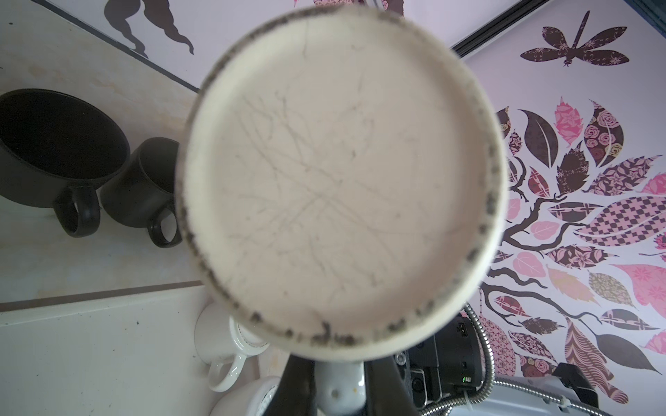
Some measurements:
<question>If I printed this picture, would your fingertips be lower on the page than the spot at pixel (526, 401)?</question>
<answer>No.</answer>
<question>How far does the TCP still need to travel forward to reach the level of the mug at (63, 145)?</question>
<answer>189 millimetres more.</answer>
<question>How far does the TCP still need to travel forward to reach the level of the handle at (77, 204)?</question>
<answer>130 millimetres more.</answer>
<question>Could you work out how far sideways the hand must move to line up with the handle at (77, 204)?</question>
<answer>I'd say 236 millimetres left.</answer>
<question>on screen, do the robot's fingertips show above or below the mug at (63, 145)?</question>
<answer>The robot's fingertips appear below the mug at (63, 145) in the image.</answer>
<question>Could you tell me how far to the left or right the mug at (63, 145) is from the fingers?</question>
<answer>Just about 291 millimetres left.</answer>
